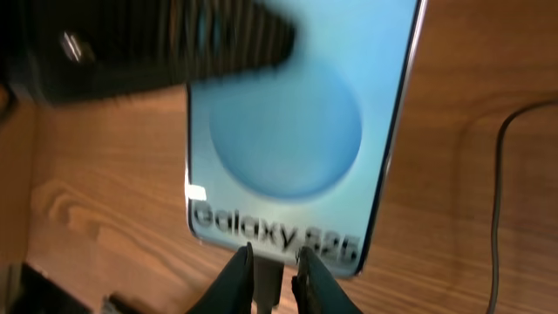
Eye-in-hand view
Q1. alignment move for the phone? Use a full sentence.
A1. In the wrist camera view, aligning the jaws with the phone takes a move of 0.6 centimeters right and 4.2 centimeters up.

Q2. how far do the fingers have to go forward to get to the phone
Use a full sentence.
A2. The gripper's remaining advance to be level with the phone is 1.8 centimeters.

